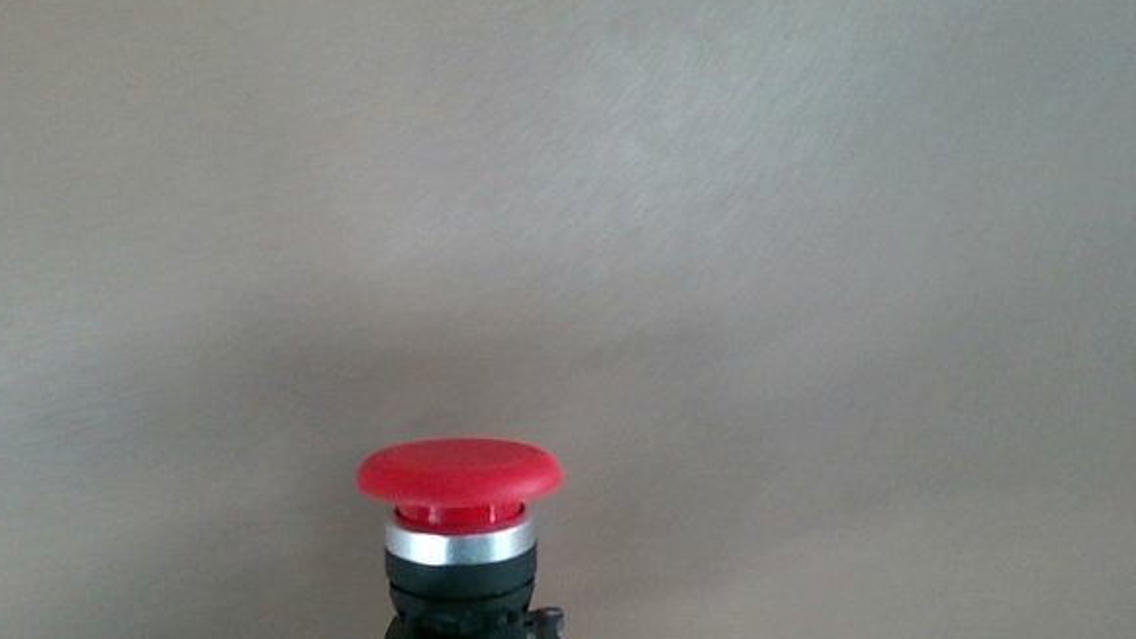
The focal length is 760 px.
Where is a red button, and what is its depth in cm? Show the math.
Location: (451, 485)
Endpoints: (359, 486), (557, 486)
Size in the image = 557 - 359 = 198 px
Physical size ~ 3.8 cm
Distance from the camera = focal length * physical size / size in the image = 760 * 3.8 / 198 = 14.6 cm
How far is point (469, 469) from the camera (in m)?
0.14
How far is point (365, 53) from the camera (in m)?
0.20
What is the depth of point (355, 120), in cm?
20.2
